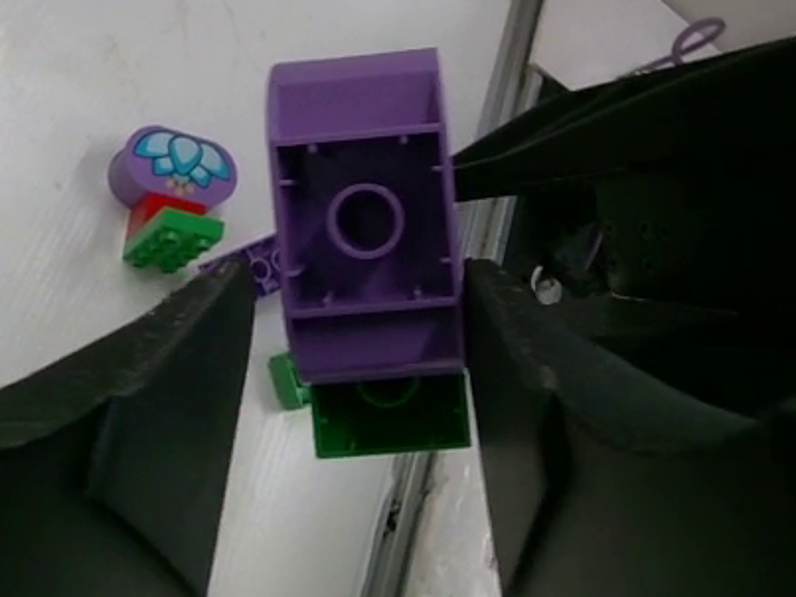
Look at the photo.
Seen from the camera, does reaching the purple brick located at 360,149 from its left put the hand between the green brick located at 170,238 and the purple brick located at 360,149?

yes

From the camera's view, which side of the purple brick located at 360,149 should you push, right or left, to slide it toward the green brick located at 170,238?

right

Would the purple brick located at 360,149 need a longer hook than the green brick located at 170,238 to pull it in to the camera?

no

